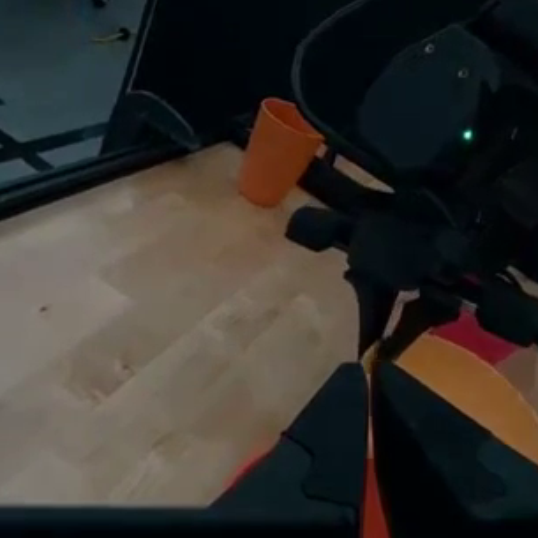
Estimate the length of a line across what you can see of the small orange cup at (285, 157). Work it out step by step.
Actual span ≈ 6.9 cm
Opposite edges: (249, 145), (307, 165)
Span in pixels = √((307 − 249)² + (165 − 145)²) = 61 px
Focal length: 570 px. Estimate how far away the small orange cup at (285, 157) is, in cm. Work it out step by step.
Distance = focal length × actual span ÷ span in pixels = 570 × 6.9 ÷ 61 = 64.5 cm
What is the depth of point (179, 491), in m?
0.350
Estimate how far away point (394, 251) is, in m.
0.354
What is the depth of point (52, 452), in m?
0.332
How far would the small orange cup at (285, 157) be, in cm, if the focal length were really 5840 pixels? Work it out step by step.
Distance = focal length × actual span ÷ span in pixels = 5840 × 6.9 ÷ 61 = 660.6 cm
